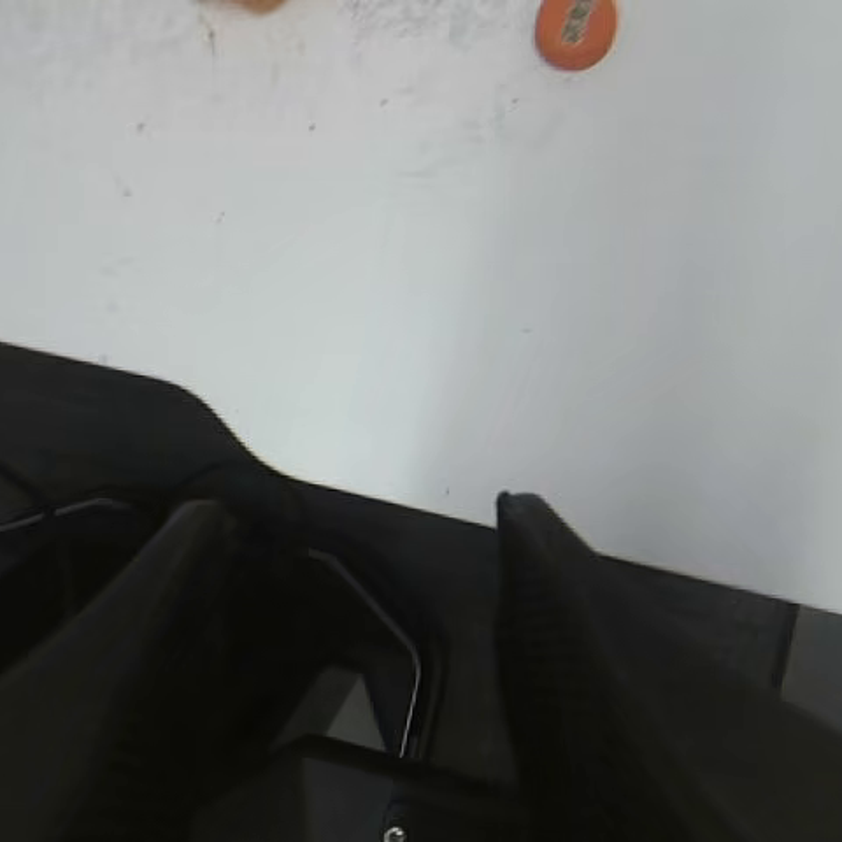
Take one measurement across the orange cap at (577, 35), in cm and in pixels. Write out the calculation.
True size ≈ 2.7 cm
Edge pixels: (535, 35), (613, 35)
Size in pixels = 613 - 535 = 78 px
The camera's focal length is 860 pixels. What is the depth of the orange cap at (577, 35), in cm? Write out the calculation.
Depth = focal length · true size / size in pixels = 860 · 2.7 / 78 = 29.8 cm
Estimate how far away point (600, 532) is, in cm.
29.6
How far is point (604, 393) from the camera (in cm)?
30.1
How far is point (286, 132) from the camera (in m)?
0.33
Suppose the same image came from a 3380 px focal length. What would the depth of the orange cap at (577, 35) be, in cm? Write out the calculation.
Depth = focal length · true size / size in pixels = 3380 · 2.7 / 78 = 117.0 cm
